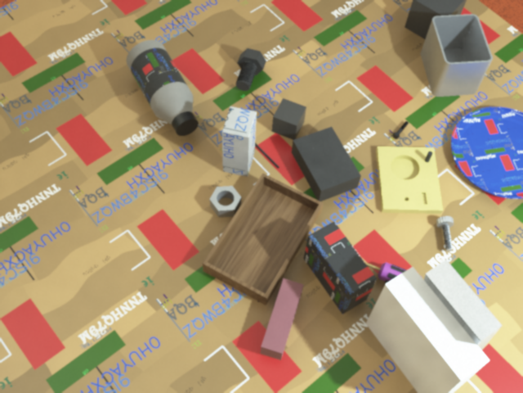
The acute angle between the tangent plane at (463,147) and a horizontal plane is 1°.
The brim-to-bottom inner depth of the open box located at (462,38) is 2.5 in.
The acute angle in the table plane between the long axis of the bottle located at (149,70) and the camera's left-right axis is 62°.
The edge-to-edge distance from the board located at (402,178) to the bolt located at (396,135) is 0.6 in.
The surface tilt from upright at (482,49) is 0°.
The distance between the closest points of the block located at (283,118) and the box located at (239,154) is 1.5 in.
